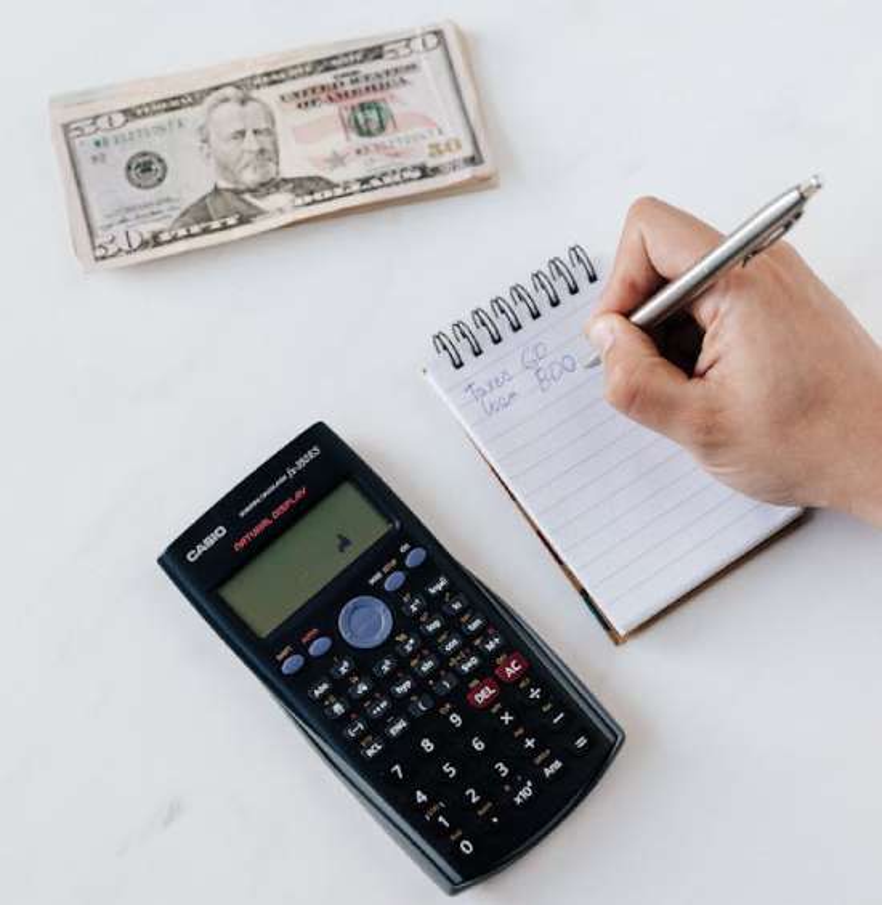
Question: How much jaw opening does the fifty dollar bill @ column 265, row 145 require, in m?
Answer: 0.066 metres

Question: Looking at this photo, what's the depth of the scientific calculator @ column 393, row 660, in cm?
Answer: 68.2 centimetres

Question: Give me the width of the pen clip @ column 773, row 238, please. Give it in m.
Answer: 0.003 metres

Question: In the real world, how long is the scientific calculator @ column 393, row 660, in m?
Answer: 0.163 metres

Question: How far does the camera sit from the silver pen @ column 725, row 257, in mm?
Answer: 628 millimetres

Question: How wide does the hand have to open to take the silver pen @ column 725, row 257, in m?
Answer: 0.008 metres

